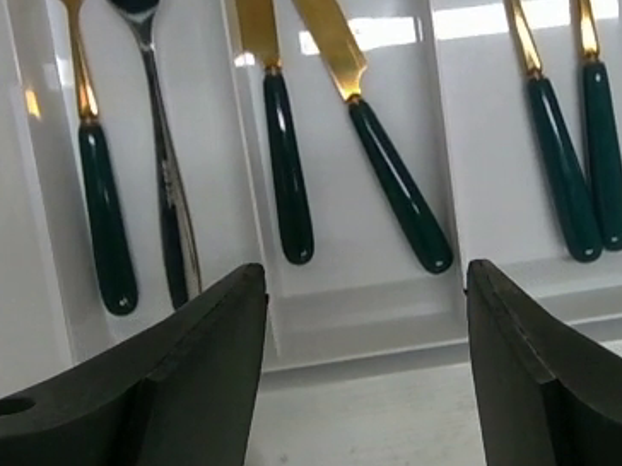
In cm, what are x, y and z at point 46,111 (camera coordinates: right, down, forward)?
(-11.2, -5.2, 30.0)

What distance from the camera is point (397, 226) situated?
29.9cm

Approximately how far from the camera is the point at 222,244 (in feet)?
1.00

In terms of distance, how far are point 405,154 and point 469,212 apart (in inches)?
1.52

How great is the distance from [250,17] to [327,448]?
0.20 metres

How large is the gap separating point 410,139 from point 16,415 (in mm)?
237

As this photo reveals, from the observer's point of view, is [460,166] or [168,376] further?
[460,166]

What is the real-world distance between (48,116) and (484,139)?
189 millimetres

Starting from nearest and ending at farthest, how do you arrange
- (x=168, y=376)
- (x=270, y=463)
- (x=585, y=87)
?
(x=168, y=376) → (x=585, y=87) → (x=270, y=463)

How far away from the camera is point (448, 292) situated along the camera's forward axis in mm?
304

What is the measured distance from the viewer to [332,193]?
0.30m

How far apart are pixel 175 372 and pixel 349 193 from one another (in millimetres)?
213

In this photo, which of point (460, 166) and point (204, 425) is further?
point (460, 166)

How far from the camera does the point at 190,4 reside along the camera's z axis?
0.941ft

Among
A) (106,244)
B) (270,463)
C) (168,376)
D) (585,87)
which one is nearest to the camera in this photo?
(168,376)

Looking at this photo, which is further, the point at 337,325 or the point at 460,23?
the point at 337,325

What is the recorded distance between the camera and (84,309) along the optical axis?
0.969 feet

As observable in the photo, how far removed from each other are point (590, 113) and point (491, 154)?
0.151 ft

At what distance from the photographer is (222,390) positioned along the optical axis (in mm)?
111

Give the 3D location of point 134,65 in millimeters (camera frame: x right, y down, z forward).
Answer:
(-75, -71, 293)

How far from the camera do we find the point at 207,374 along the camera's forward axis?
104mm

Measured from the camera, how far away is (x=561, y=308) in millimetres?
296

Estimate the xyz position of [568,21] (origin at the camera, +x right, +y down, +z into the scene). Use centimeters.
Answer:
(11.2, -9.2, 27.8)
